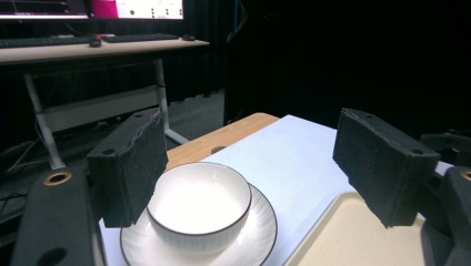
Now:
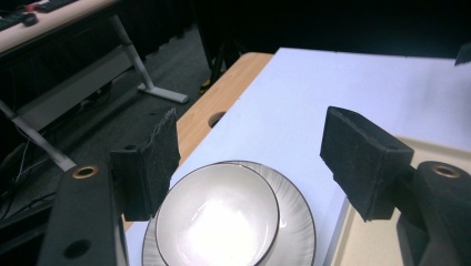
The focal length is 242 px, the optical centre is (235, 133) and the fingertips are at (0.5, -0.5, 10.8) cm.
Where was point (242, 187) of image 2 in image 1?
[223, 185]
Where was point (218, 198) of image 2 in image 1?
[199, 191]
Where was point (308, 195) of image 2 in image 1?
[278, 219]
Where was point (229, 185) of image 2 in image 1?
[212, 182]
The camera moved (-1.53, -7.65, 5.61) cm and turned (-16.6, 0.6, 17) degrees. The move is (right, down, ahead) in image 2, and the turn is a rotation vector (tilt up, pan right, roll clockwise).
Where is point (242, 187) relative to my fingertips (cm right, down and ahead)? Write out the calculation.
In image 1: (223, 185)
Lens distortion: small
Without the rotation = (223, 185) rotated by (16.6, -0.6, -17) degrees = (226, 117)
Disparity in y = 117 - 187 = -70 px
Pixels from centre = 117 - 133 = -16 px
Depth = (focal length * move down - pixels from centre * move ahead) / disparity = (242 * (-7.65) - (-16) * 5.61) / (-70) = (-1851.3 - (-89.76)) / (-70) = -1761.54 / (-70) = 25.2 cm
Right of the camera = (x - centre x) * depth / focal length = (242 - 235) * 25.2 / 242 = 0.7 cm
Down from the camera = (y - centre y) * depth / focal length = (187 - 133) * 25.2 / 242 = 5.6 cm
From the fingertips = (right, down, depth) - fingertips = (0.7, 5.6, 25.2) - (0.5, -0.5, 10.8) = (0.2, 6.1, 14.4) cm
If I closed now, would that point be between the fingertips? no
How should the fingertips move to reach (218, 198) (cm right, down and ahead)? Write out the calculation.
In image 1: (199, 191)
Lens distortion: small
Without the rotation = (199, 191) rotated by (16.6, -0.6, -17) degrees = (205, 129)
Disparity in y = 129 - 198 = -69 px
Pixels from centre = 129 - 133 = -4 px
Depth = (focal length * move down - pixels from centre * move ahead) / disparity = (242 * (-7.65) - (-4) * 5.61) / (-69) = (-1851.3 - (-22.44)) / (-69) = -1828.86 / (-69) = 26.5 cm
Right of the camera = (x - centre x) * depth / focal length = (218 - 235) * 26.5 / 242 = -1.9 cm
Down from the camera = (y - centre y) * depth / focal length = (198 - 133) * 26.5 / 242 = 7.1 cm
From the fingertips = (right, down, depth) - fingertips = (-1.9, 7.1, 26.5) - (0.5, -0.5, 10.8) = (-2.4, 7.6, 15.7) cm
If I closed now, would that point be between the fingertips? no
